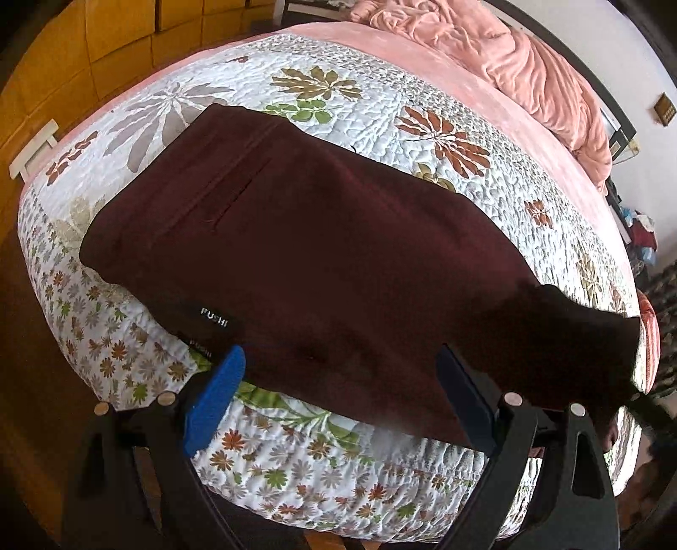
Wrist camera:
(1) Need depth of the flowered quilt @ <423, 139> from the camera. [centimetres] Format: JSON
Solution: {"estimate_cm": 31.8}
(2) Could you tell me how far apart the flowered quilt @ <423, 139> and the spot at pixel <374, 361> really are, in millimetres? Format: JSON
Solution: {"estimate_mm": 309}
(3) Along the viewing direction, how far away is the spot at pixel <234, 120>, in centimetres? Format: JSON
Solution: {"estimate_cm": 21.6}
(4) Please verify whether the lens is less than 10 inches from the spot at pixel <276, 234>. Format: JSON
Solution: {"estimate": true}
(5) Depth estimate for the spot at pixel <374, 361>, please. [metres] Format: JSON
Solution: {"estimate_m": 0.161}
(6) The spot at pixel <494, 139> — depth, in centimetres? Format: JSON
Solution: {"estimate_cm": 41.7}
